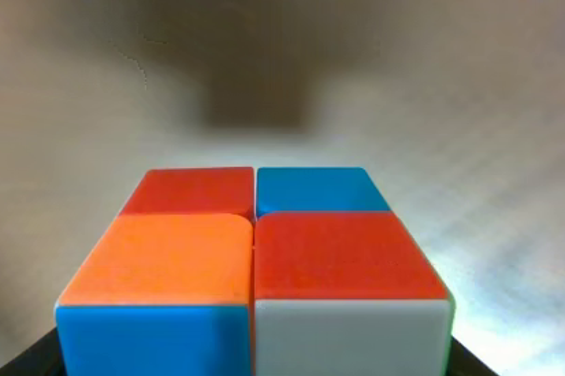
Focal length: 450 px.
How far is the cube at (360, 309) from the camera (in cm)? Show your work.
Real size ≈ 2.6 cm
Edge pixels: (255, 309), (453, 309)
Apparent size = 453 − 255 = 198 px
Depth = focal length × real size / apparent size = 450 × 2.6 / 198 = 5.9 cm
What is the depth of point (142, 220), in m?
0.08
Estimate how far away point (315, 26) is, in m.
0.15
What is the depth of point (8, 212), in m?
0.18
